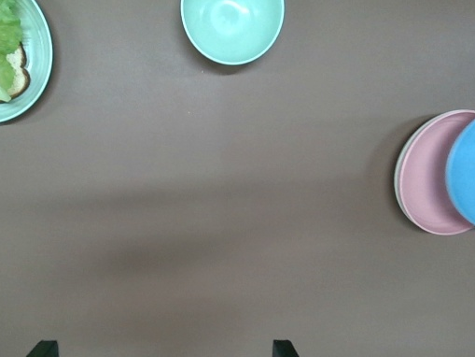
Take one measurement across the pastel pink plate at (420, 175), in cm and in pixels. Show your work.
True size ≈ 19.1 cm
Edges: (433, 232), (438, 116)
Size in the image = √((438 - 433)² + (232 - 116)²) = 116 px
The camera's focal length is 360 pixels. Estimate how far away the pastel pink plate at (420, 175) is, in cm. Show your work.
Distance = focal length × true size / size in the image = 360 × 19.1 / 116 = 59.3 cm
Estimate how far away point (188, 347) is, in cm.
63.2
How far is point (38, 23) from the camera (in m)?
0.479
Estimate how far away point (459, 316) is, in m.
0.669
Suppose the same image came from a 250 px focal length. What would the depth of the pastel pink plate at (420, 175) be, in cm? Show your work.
Distance = focal length × true size / size in the image = 250 × 19.1 / 116 = 41.2 cm
